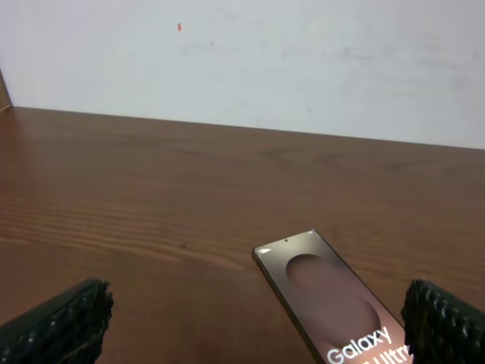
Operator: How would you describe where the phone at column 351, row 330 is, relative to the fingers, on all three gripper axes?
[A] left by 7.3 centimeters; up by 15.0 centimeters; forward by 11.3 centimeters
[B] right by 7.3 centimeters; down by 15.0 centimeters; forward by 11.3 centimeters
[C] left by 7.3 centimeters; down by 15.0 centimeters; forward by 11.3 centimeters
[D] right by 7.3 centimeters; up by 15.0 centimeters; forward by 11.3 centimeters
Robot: [B] right by 7.3 centimeters; down by 15.0 centimeters; forward by 11.3 centimeters
